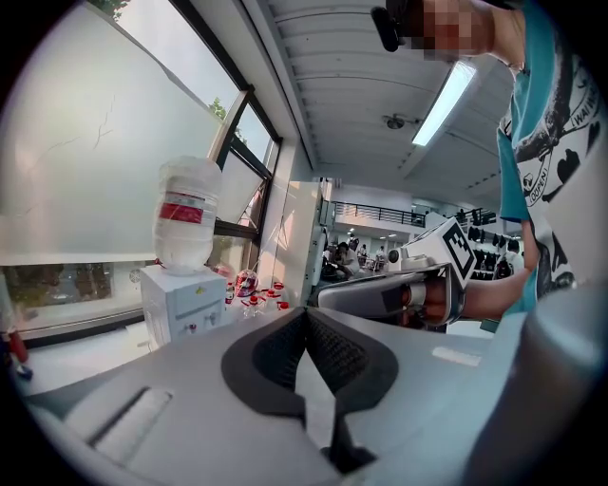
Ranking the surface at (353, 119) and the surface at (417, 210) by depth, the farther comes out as the surface at (417, 210).
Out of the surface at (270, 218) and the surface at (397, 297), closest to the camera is the surface at (397, 297).
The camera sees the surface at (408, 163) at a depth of 2.17 m.
